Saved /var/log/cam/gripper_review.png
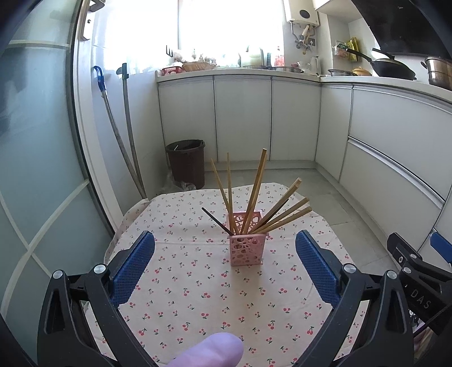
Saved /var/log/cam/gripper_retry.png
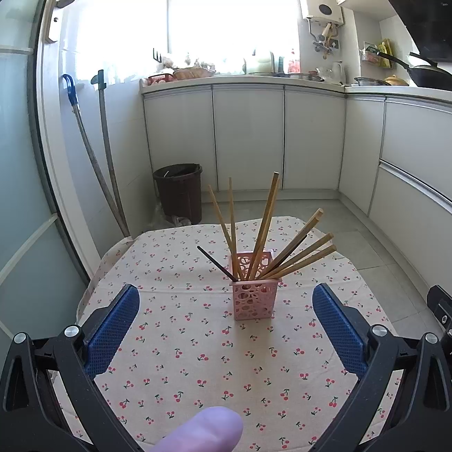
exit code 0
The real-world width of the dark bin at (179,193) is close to 218 mm.
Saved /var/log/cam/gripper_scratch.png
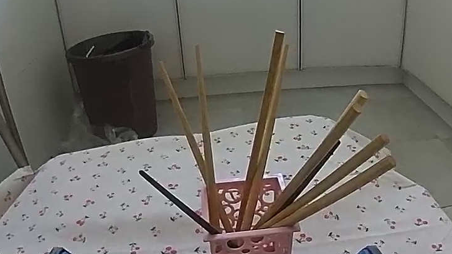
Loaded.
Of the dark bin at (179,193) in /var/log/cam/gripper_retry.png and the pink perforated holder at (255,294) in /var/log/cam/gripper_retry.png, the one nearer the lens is the pink perforated holder.
